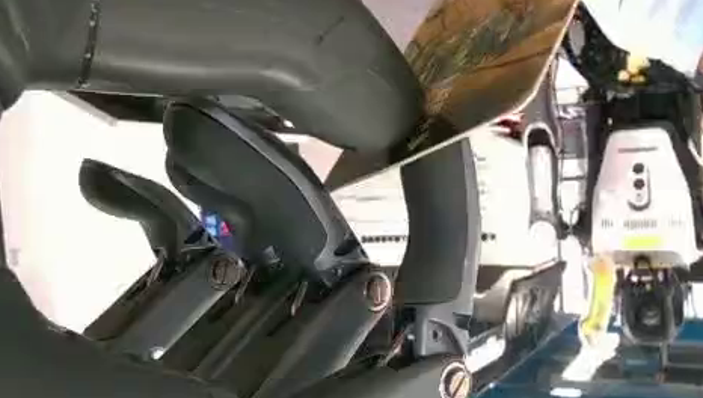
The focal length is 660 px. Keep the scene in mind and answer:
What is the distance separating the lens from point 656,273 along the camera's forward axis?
5.874 feet

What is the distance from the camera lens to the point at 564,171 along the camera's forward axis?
1886 mm

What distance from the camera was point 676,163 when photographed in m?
1.657

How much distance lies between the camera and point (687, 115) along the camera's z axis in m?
1.714

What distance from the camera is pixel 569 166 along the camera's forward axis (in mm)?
1883

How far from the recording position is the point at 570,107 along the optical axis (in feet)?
6.186

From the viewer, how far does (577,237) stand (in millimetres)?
1860

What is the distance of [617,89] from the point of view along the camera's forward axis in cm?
180.5
